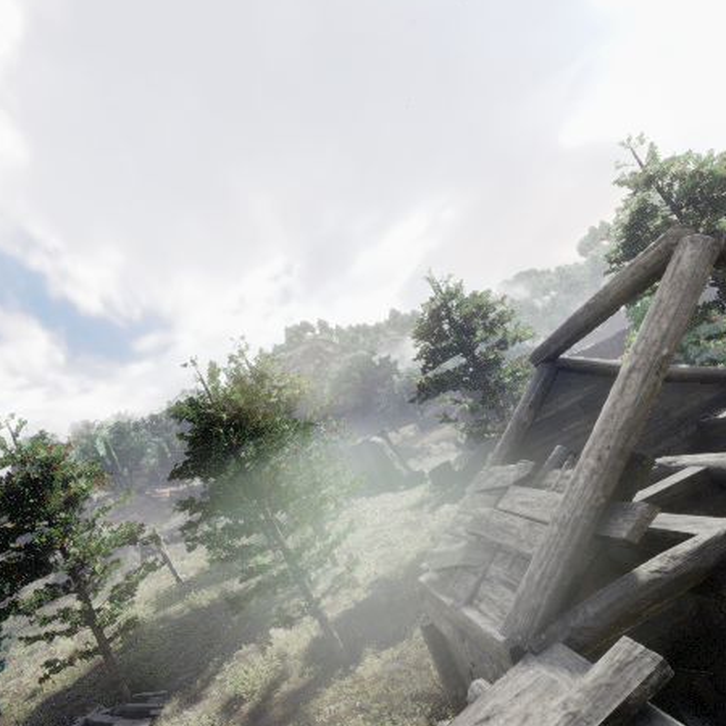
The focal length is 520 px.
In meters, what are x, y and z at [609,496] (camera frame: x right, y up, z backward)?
(2.58, -1.45, -5.53)

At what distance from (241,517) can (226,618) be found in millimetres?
6331

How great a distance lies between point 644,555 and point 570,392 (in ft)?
15.4

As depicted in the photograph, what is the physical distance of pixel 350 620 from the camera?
17074mm

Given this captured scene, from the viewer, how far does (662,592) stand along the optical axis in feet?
17.2

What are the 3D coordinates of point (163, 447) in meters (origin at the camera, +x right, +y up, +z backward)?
(-30.17, -13.23, -74.87)

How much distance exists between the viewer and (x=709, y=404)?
1122 cm

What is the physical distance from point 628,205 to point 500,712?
18.2m

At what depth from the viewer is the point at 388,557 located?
898 inches

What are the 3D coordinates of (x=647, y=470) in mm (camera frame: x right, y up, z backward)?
(3151, -1249, -5895)

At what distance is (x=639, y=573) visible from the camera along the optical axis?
5.39 meters

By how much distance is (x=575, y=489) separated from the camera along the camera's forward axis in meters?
5.62

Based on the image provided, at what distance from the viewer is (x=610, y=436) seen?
5747 millimetres

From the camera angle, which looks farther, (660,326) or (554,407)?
(554,407)

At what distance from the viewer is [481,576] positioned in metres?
7.09

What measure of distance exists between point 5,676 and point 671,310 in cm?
3527

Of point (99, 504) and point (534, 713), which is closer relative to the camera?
point (534, 713)

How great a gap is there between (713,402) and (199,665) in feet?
60.8

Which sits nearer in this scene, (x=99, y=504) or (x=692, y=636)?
(x=692, y=636)

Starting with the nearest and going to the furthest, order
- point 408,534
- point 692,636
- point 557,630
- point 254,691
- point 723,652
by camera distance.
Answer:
point 557,630 < point 723,652 < point 692,636 < point 254,691 < point 408,534

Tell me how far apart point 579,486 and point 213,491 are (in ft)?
81.5

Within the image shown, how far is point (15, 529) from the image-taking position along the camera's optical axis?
17.4 metres

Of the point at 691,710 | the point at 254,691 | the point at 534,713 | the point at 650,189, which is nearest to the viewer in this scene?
the point at 534,713
